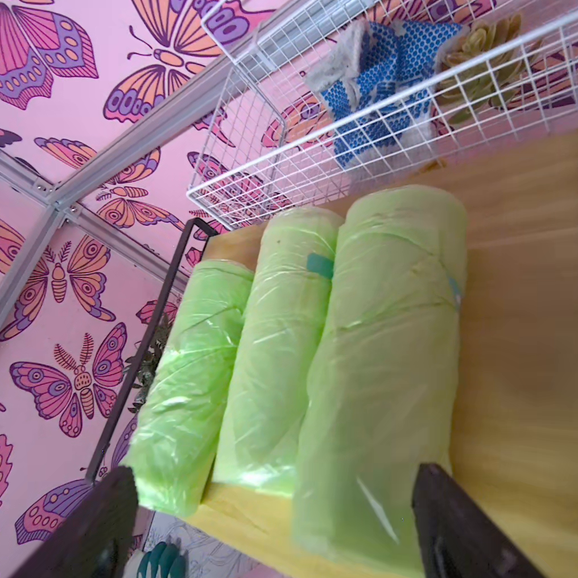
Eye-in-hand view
The side-to-side move that centers the gripper on the green roll at (291, 287) is 0.3 in right.
Along the gripper's pointing direction, the green roll at (291, 287) lies ahead of the fingertips by 3.9 in.
